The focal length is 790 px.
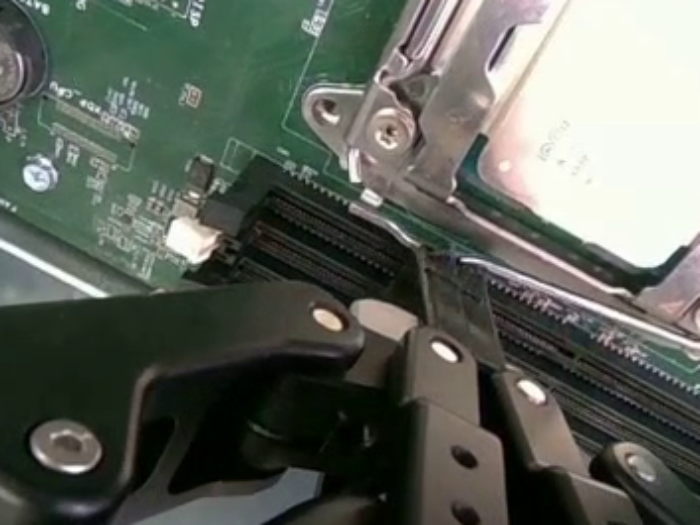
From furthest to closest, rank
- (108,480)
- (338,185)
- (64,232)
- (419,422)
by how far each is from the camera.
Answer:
(64,232) → (338,185) → (419,422) → (108,480)

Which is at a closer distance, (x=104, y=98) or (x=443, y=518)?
(x=443, y=518)

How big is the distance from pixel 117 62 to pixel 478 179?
2.89 inches

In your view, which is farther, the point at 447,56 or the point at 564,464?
the point at 447,56

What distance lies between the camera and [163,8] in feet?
0.489

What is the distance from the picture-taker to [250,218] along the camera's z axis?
15.2 centimetres

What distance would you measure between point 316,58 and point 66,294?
8.1 cm

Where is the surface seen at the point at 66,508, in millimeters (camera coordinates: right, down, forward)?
(-25, 22, 69)

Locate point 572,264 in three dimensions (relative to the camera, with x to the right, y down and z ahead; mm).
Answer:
(42, 0, 148)

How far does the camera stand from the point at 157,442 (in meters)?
0.096

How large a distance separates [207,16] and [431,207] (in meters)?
0.053

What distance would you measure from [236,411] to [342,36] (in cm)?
7.0

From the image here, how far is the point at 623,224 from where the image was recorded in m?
0.136

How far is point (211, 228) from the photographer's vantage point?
0.152 meters

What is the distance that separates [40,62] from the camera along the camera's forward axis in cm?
16.1

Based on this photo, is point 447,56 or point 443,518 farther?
point 447,56

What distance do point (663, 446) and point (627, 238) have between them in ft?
0.181

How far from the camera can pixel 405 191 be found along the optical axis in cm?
15.0

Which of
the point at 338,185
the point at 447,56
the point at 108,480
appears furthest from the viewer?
the point at 338,185

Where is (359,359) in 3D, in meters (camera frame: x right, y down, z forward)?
(0.002, 0.015, 0.118)

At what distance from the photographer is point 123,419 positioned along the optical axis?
8.1 centimetres

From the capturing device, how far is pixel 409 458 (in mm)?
90
